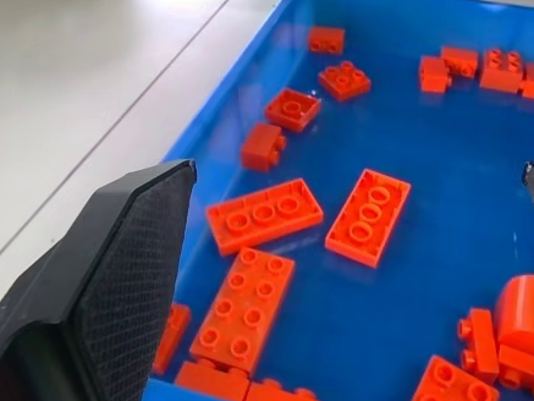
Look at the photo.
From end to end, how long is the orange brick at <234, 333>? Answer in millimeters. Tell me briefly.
The actual length of the orange brick at <234, 333> is close to 57 millimeters.
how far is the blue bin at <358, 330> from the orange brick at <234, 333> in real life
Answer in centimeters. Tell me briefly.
Straight-line distance, the orange brick at <234, 333> to the blue bin at <358, 330>: 5.8 centimeters.
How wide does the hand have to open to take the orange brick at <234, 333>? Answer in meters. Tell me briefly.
The physical width of the orange brick at <234, 333> comes out to 0.030 meters.
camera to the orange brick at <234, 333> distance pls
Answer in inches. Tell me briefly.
In camera coordinates, the orange brick at <234, 333> has a depth of 8.5 inches.
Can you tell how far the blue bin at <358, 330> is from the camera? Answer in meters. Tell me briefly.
From the viewpoint of this photo, the blue bin at <358, 330> is 0.228 meters away.
